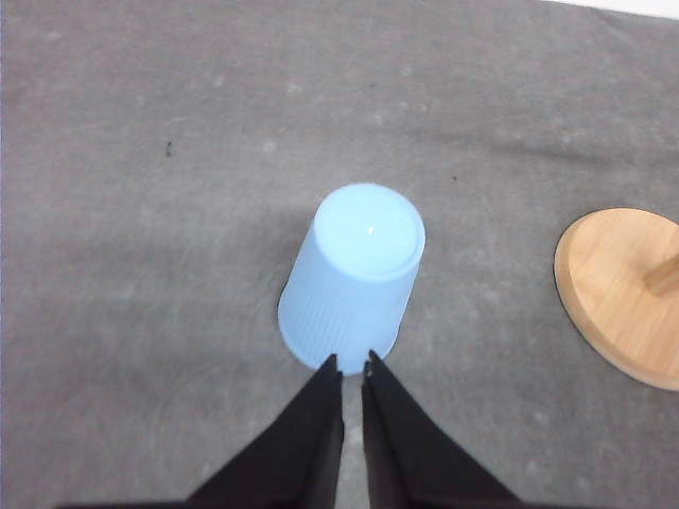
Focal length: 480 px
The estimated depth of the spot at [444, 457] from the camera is 80 mm.
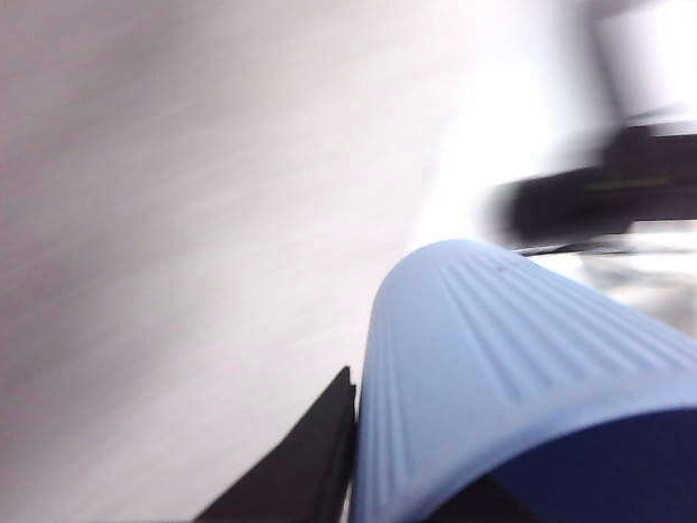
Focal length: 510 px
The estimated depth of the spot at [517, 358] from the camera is 82 mm.
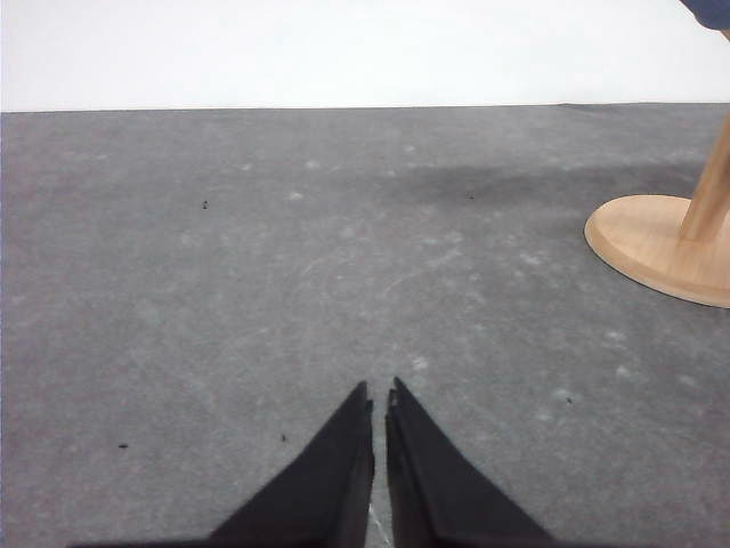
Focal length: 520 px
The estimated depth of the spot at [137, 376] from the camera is 278 mm.
